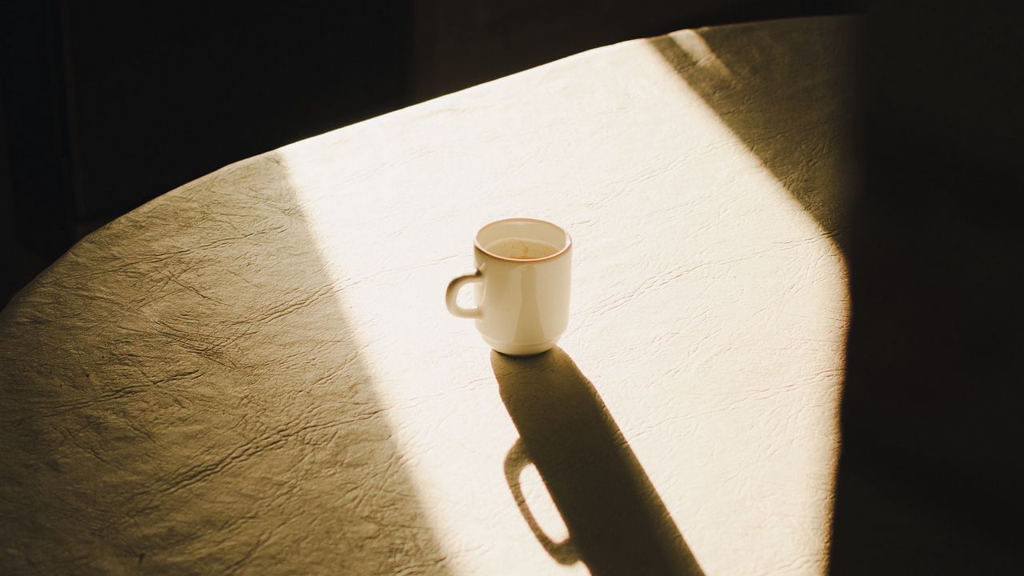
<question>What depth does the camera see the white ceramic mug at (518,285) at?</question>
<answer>36.2 inches from the camera.</answer>
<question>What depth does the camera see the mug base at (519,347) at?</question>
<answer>37.2 inches from the camera.</answer>
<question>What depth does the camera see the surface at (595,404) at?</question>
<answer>35.8 inches from the camera.</answer>
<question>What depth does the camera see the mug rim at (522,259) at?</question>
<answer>36.8 inches from the camera.</answer>
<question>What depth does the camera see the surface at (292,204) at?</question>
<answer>45.4 inches from the camera.</answer>
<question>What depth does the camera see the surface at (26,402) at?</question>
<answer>35.1 inches from the camera.</answer>
